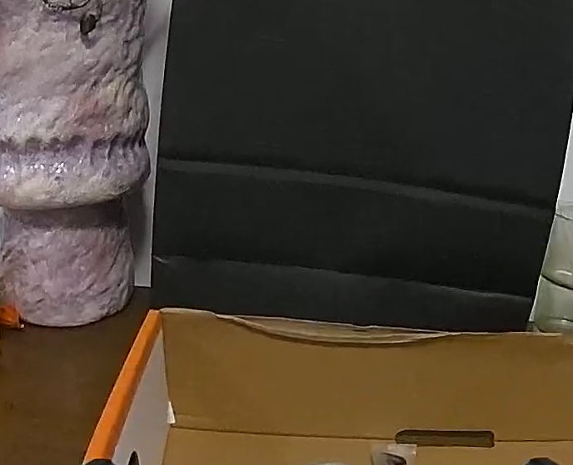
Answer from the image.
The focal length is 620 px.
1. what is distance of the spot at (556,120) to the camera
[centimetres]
Close to 35.6 cm.
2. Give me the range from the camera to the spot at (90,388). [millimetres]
365 mm.
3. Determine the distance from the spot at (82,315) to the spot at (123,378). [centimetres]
They're about 20.9 cm apart.
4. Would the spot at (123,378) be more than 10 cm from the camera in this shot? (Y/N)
Y
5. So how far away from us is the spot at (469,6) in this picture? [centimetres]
35.1 cm or so.
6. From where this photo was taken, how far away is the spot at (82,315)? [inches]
It's 17.2 in away.
